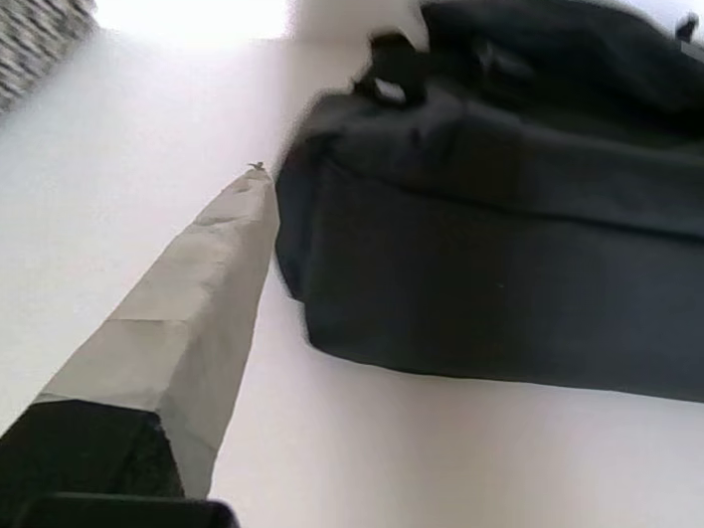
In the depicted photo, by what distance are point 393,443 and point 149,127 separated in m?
0.289

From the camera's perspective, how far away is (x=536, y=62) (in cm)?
44.2

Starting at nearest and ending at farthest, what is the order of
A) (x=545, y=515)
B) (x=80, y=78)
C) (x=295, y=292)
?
(x=545, y=515), (x=295, y=292), (x=80, y=78)

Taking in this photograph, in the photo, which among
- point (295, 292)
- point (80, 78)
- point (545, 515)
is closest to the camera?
point (545, 515)

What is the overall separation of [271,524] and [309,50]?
0.360m

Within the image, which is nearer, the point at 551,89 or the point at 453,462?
the point at 453,462

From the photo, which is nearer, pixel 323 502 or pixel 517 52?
pixel 323 502

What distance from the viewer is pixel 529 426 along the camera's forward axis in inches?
13.08

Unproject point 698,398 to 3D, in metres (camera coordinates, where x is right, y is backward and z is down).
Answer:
(0.190, -0.333, 0.075)

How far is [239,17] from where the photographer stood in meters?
0.526

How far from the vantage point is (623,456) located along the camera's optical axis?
0.319 meters

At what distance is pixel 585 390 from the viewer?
345 mm

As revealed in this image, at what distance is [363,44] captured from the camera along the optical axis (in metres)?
0.495

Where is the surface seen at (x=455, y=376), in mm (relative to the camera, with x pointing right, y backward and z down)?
(58, -352, 62)

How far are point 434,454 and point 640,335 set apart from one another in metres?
0.122

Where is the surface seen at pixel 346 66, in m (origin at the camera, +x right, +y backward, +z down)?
(-0.004, -0.515, -0.158)

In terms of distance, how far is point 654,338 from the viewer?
313 mm

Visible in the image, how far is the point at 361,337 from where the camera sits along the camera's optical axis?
34.8cm

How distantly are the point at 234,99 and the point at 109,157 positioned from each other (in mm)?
98

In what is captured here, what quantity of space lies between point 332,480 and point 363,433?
0.093 feet

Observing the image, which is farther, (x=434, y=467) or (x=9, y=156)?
(x=9, y=156)

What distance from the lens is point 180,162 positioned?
45.4 cm

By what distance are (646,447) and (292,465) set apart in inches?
7.15
